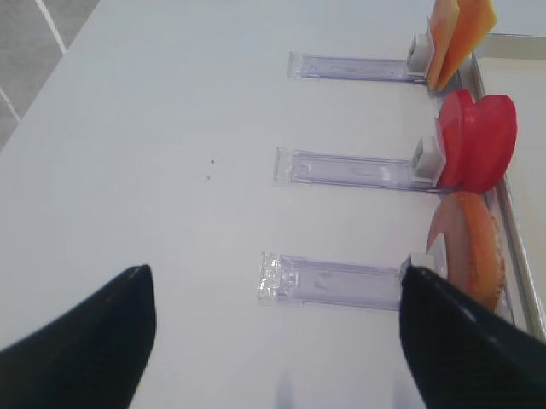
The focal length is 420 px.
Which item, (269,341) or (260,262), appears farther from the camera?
(260,262)

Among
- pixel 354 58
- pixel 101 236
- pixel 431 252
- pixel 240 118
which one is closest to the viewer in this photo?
pixel 431 252

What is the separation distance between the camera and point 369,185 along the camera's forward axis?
1.259 ft

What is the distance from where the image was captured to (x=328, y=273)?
335 millimetres

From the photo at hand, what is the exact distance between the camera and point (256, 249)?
34.9cm

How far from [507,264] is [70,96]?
1.523 ft

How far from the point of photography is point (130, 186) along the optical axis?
0.394 metres

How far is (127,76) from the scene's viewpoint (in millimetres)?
491

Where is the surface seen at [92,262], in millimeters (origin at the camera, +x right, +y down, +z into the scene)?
(-150, 64, 349)

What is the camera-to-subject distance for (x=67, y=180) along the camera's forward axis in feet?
1.316

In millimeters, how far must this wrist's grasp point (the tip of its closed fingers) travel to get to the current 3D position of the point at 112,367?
47

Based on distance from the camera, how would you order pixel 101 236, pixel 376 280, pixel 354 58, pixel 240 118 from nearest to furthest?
pixel 376 280, pixel 101 236, pixel 240 118, pixel 354 58

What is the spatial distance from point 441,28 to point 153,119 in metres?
0.306

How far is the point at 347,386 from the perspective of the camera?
0.287 metres

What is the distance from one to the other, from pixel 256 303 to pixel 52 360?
25.5 centimetres

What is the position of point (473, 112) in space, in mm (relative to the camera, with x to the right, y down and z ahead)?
(156, -57, 329)

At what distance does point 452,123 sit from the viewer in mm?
340

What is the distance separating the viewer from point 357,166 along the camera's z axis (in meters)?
0.397

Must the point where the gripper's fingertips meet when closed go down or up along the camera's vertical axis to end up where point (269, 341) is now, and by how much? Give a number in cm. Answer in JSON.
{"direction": "down", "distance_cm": 8.6}

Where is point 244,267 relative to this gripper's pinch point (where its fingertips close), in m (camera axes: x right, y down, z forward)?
(-0.025, 0.039, 0.219)

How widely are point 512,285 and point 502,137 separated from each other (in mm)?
113

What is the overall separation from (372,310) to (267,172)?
15.6 cm

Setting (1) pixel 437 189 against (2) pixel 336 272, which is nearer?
(2) pixel 336 272

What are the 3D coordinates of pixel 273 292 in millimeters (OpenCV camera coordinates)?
(0, 84, 327)

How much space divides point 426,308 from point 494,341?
3.0 centimetres

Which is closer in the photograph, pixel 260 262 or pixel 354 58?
pixel 260 262

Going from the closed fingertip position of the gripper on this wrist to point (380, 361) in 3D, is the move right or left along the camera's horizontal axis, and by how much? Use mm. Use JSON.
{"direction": "right", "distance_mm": 73}
